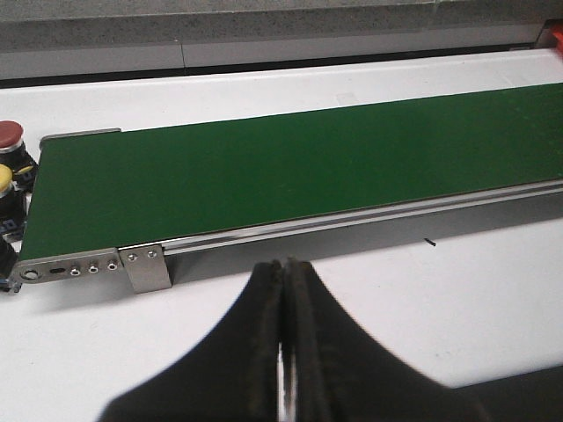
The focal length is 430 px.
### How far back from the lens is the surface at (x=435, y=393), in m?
0.06

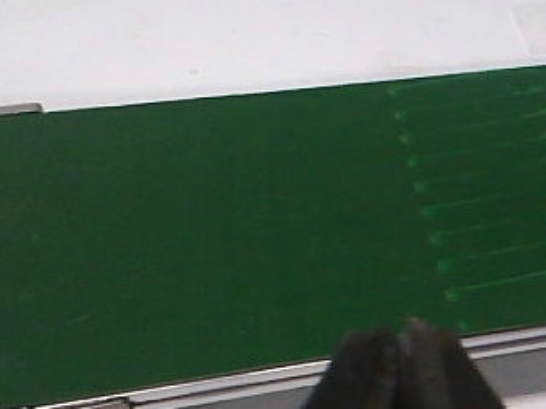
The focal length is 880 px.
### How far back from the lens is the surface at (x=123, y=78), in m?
0.54

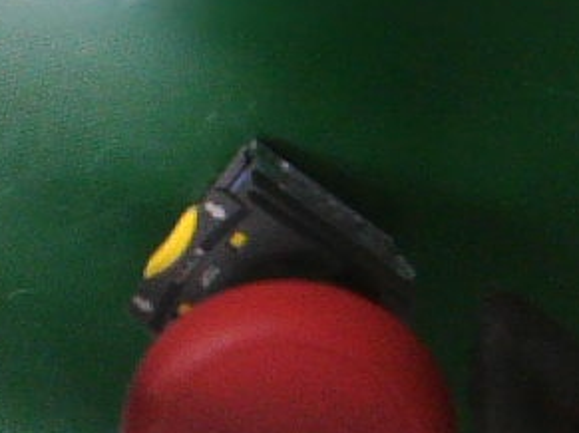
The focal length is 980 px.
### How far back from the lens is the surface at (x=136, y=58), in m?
0.17

